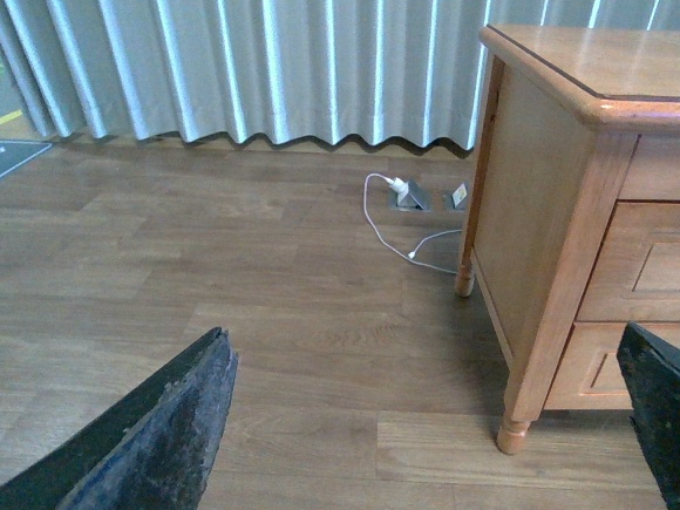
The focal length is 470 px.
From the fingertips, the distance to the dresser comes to 39.5 cm.
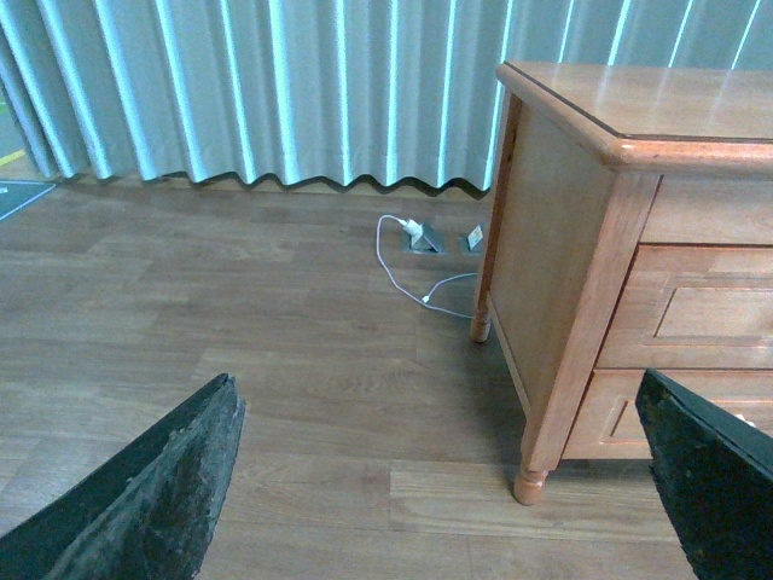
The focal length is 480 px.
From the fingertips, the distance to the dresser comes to 39.6 cm.
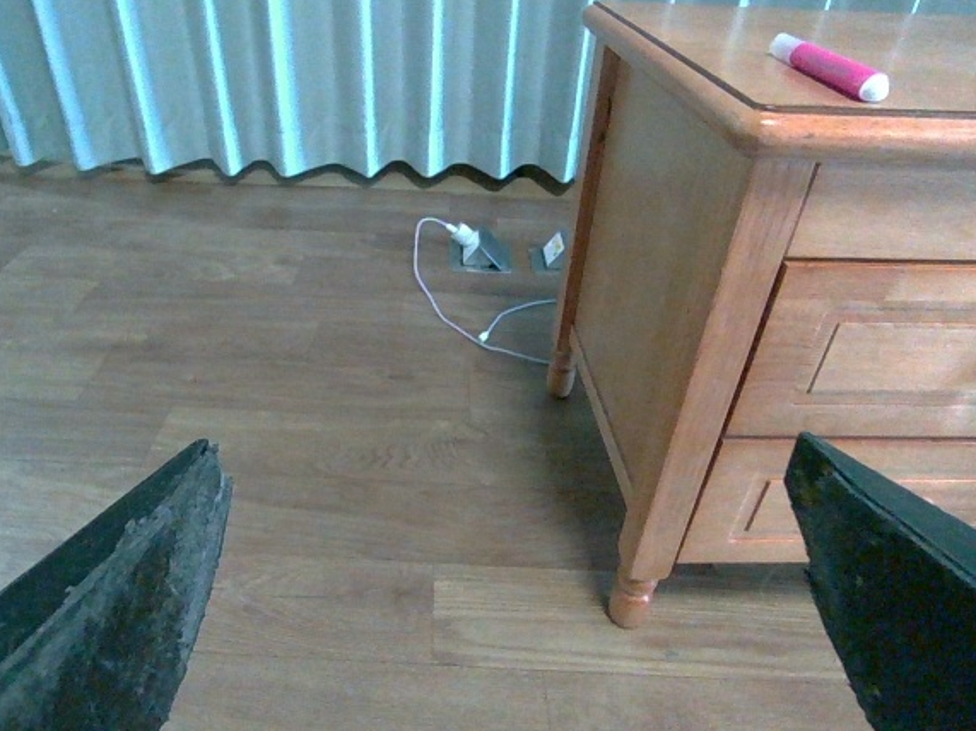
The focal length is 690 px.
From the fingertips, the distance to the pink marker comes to 40.4 cm.
